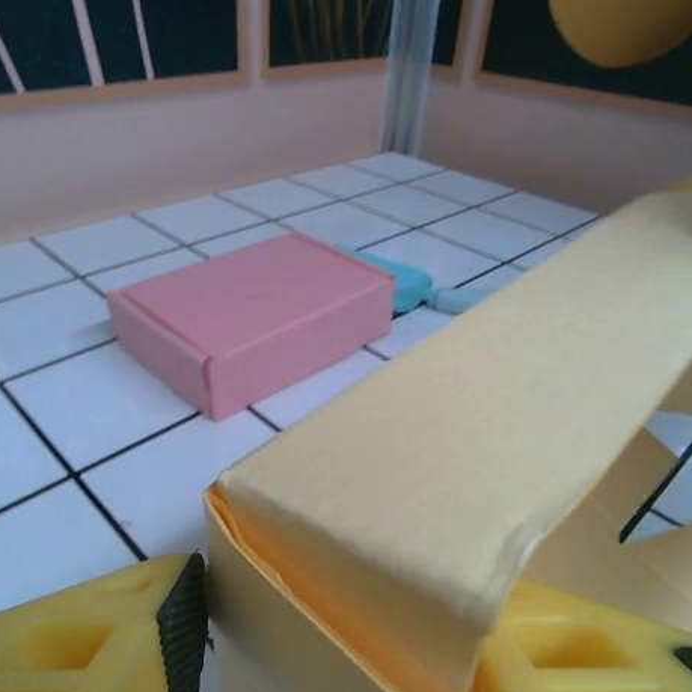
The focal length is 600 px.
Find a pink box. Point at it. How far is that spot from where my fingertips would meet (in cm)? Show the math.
Where the fingertips would meet: at (312, 582), depth ≈ 9.4 cm
Pink box: at (234, 327), depth ≈ 33.6 cm
Forward = object depth − fingertip depth = 33.6 − 9.4 = 24.2 cm
Right of the fingertips ≈ -4.0 cm
Down from the fingertips ≈ -5.5 cm
Total distance = √(forward² + right² + down²) = √(24.2² + (-4.0)² + (-5.5)²) = 25.1 cm
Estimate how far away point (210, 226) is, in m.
0.57
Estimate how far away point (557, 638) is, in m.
0.07
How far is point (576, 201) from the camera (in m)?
0.71
